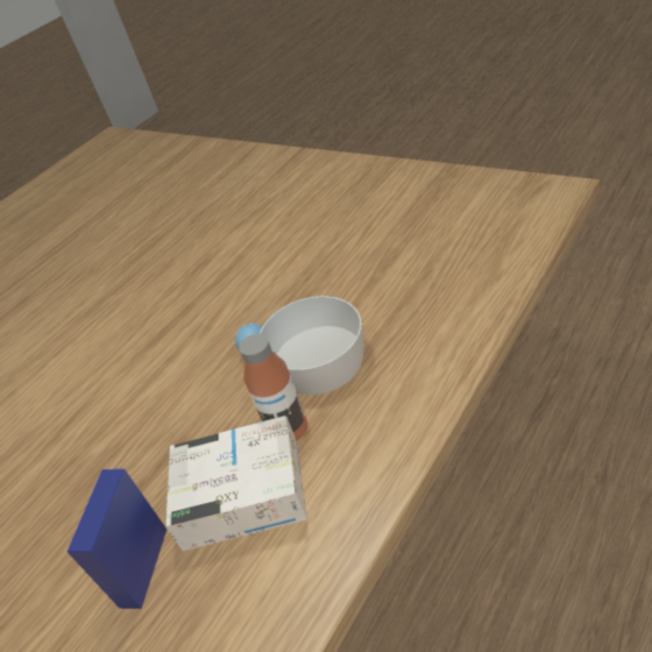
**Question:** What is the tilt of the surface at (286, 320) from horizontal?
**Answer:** 84°

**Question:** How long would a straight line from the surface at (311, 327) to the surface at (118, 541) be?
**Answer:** 359mm

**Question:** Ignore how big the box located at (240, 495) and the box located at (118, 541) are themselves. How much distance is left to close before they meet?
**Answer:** 17mm

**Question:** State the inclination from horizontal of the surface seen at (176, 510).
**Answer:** 0°

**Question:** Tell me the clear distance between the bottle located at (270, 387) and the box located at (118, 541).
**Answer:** 141mm

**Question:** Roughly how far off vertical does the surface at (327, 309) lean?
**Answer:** 6°

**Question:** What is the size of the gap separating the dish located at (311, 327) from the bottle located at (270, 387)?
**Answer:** 18mm

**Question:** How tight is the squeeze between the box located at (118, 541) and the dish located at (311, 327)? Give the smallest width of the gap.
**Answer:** 198mm

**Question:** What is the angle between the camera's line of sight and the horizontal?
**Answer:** 41°

